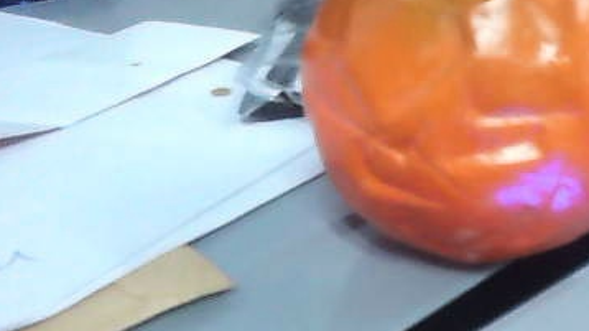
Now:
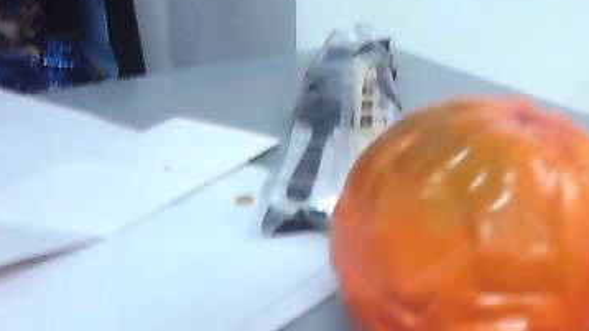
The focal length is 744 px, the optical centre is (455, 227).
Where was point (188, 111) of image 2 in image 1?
[160, 16]
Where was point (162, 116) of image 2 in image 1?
[131, 20]
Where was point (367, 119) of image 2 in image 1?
hidden
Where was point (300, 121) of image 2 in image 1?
[282, 14]
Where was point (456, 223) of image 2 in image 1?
[446, 27]
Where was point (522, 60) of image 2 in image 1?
out of view
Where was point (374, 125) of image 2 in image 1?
hidden
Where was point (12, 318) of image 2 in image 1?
out of view
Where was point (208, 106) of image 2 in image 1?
[183, 10]
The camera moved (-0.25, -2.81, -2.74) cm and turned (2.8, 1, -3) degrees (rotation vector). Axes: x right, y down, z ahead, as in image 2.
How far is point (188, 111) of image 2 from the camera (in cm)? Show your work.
In image 1: (160, 16)
Lens distortion: small
Without the rotation = (160, 16) rotated by (-2.8, -1, 3) degrees = (159, 38)
Shift in y = 38 - 111 = -73 px
Pixels from centre = 38 - 227 = -189 px
Depth = (focal length * move down - pixels from centre * move ahead) / shift = (744 * (-2.81) - (-189) * (-2.74)) / (-73) = (-2090.64 - 517.86) / (-73) = -2608.5 / (-73) = 35.7 cm
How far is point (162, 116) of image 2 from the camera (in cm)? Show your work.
In image 1: (131, 20)
Lens distortion: small
Without the rotation = (131, 20) rotated by (-2.8, -1, 3) degrees = (130, 40)
Shift in y = 40 - 116 = -76 px
Pixels from centre = 40 - 227 = -187 px
Depth = (focal length * move down - pixels from centre * move ahead) / shift = (744 * (-2.81) - (-187) * (-2.74)) / (-76) = (-2090.64 - 512.38) / (-76) = -2603.02 / (-76) = 34.3 cm
